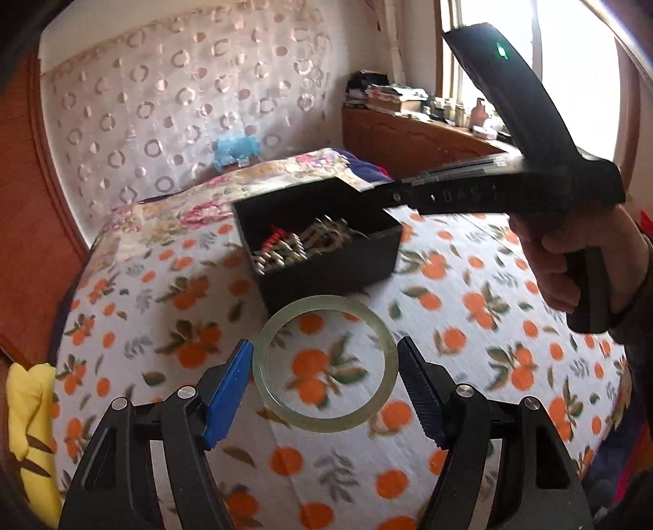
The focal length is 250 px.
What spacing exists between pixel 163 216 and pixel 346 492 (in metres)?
1.25

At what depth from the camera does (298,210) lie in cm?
27.9

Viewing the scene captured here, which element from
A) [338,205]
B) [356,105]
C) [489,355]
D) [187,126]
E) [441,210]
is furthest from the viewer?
[356,105]

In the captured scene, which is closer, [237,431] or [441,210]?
[441,210]

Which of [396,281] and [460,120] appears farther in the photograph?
[460,120]

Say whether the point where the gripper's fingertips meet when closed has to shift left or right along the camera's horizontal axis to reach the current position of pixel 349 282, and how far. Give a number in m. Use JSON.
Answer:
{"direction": "right", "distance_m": 0.020}

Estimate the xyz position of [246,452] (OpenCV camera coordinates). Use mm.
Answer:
(-52, 114, 129)

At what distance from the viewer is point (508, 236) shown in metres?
0.29

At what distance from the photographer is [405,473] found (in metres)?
0.12

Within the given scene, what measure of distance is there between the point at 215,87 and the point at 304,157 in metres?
0.99

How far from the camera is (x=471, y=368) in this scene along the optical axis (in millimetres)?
165

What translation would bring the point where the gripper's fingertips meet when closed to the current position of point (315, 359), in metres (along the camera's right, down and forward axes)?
(-0.008, 0.027, 0.050)

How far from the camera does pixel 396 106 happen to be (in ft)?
4.60

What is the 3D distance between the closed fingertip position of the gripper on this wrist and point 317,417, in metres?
0.06

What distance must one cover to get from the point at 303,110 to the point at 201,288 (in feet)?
6.68

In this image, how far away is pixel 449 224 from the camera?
0.31 meters

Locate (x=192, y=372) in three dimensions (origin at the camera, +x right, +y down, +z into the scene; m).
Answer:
(-0.107, 0.076, 0.170)

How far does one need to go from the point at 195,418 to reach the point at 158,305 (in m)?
0.20

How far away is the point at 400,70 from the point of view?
1466mm

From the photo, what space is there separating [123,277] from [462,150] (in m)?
1.52

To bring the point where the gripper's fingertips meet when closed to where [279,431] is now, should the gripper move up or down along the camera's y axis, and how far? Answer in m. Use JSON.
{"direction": "down", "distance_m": 0.067}

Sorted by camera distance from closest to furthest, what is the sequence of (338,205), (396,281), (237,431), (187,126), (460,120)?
(237,431)
(396,281)
(338,205)
(460,120)
(187,126)

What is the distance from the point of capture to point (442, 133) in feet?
3.89

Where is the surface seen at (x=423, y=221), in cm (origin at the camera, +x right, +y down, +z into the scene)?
(13.1, -7.5, 31.3)

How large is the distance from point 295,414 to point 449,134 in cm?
155.0

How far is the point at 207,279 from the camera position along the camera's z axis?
24.5 cm

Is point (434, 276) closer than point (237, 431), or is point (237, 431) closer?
point (237, 431)
